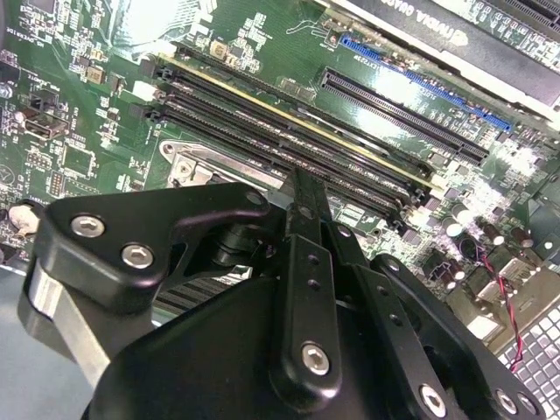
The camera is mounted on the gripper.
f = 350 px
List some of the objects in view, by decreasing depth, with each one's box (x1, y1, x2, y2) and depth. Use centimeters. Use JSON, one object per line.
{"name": "red and black wire", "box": [481, 256, 523, 373], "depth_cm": 19.9}
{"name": "green motherboard", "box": [0, 0, 560, 278], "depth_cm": 17.9}

